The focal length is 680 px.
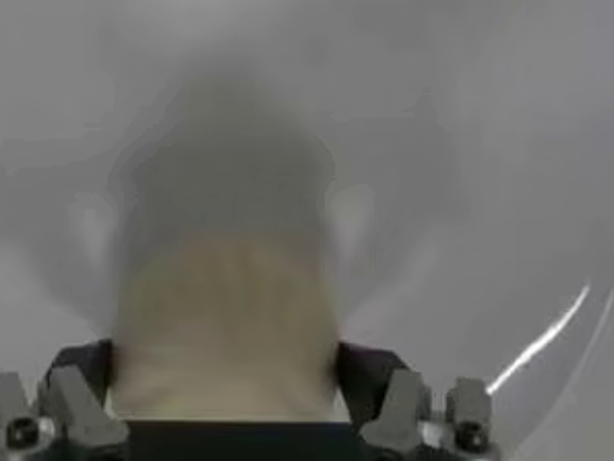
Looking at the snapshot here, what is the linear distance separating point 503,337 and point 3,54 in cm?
21.3

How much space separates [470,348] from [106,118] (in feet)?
0.53

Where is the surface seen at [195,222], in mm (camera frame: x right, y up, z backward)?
(-42, 3, -247)

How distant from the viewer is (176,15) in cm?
24.1

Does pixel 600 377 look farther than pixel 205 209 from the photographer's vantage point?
Yes

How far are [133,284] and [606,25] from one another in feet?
0.65

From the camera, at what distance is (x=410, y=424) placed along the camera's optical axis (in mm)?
167

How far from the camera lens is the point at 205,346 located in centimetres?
23.4

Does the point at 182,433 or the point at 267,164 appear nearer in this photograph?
the point at 182,433

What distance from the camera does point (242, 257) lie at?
0.799ft

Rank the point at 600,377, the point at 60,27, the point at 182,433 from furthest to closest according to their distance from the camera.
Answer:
the point at 600,377 > the point at 60,27 > the point at 182,433

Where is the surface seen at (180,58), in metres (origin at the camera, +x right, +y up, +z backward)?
(-0.047, 0.063, -0.242)

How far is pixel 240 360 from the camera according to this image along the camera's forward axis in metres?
0.23

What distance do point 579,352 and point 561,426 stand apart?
0.03 metres

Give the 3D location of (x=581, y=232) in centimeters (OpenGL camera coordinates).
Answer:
(10.0, 0.0, -27.2)

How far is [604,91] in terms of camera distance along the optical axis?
26.9cm

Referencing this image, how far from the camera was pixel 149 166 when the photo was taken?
0.797ft

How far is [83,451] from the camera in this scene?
141 mm

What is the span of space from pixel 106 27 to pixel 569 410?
0.747 feet

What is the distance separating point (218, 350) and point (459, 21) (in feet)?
0.49

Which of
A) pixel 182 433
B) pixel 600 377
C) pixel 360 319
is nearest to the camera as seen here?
pixel 182 433

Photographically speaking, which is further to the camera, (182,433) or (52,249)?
(52,249)

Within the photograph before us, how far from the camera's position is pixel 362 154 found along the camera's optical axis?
0.26m
